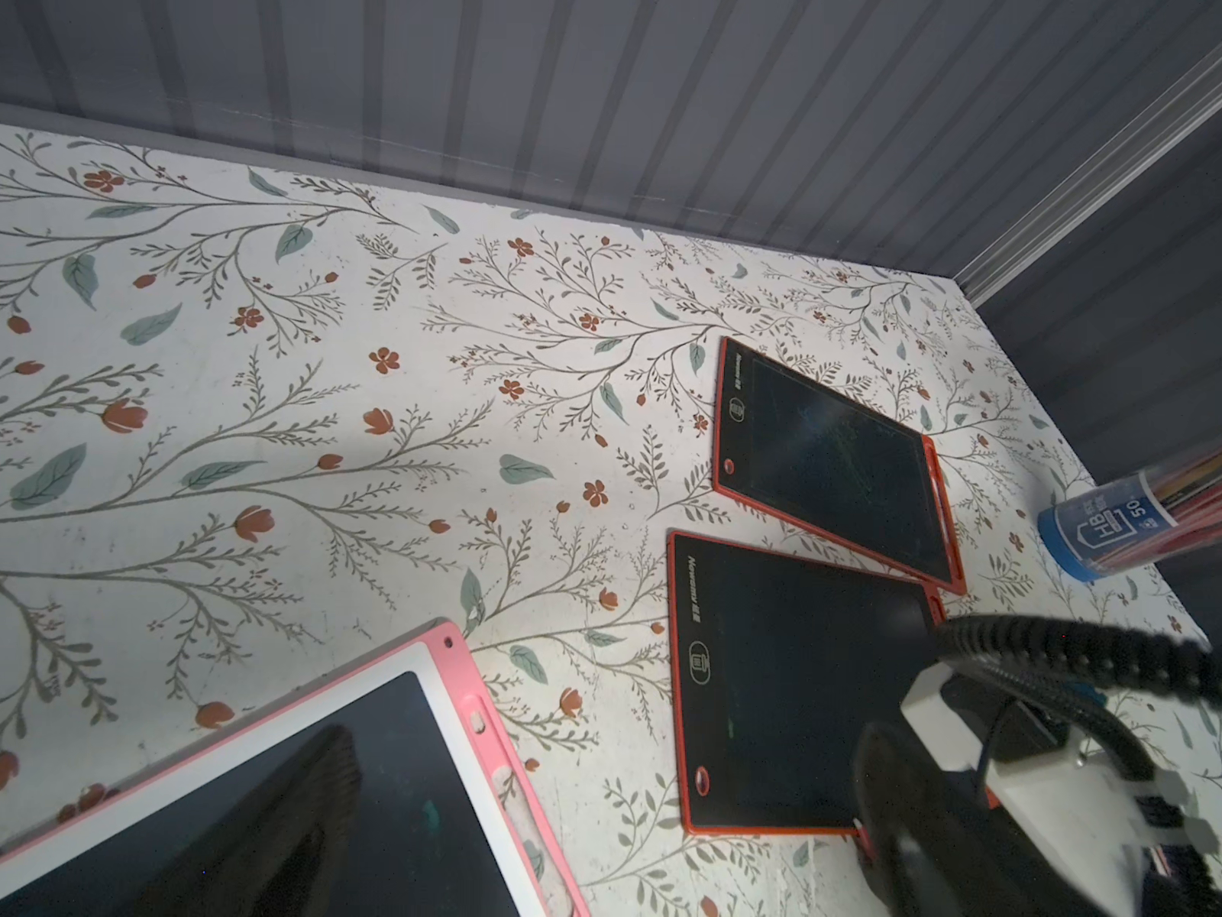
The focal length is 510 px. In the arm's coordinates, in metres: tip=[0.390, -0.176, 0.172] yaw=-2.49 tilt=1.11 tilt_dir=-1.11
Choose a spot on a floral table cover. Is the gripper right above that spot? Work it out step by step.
Floral table cover: at (265, 415)
Spot straight below the gripper: (472, 797)
Offset right in the picture ≈ -0.124 m
Offset up in the picture ≈ 0.150 m
Picture right, in the arm's axes = (cos(yaw), sin(yaw)) = (cos(-2.49), sin(-2.49)) = (-0.795, -0.606)
Picture up, in the arm's axes = (-sin(yaw), cos(yaw)) = (0.606, -0.795)
Move = offset right × picture right + offset up × picture up = -0.124 × (-0.795, -0.606) + 0.150 × (0.606, -0.795) = (0.189, -0.044) m
New position = tip + move = (0.390, -0.176) + (0.189, -0.044) = (0.579, -0.220) m
Distance to move = √(0.189² + (-0.044)²) = 0.194 m
Lined up (within 0.02 m)? 0.194 ≥ 0.02, so no
